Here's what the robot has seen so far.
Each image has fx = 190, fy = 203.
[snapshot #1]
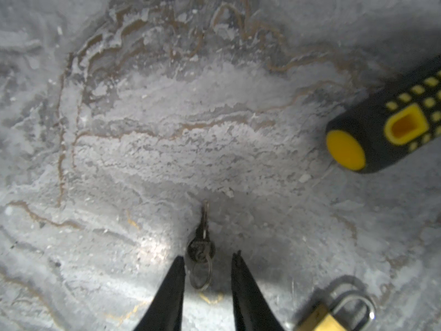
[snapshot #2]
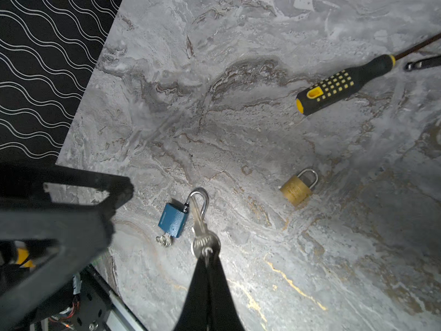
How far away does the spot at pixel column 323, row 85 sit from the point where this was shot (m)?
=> 0.205 m.
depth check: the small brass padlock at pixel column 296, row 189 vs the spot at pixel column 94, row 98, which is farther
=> The spot at pixel column 94, row 98.
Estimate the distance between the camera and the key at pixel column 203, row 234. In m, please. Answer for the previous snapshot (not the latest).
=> 0.102 m.
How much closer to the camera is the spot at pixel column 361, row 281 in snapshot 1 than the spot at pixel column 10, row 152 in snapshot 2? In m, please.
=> 0.303 m.
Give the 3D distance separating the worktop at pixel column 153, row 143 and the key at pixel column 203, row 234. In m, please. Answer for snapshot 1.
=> 0.054 m.
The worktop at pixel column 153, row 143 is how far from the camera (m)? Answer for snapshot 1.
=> 0.098 m.
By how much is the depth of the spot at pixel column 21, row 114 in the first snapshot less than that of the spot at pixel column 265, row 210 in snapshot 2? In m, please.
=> 0.134 m.
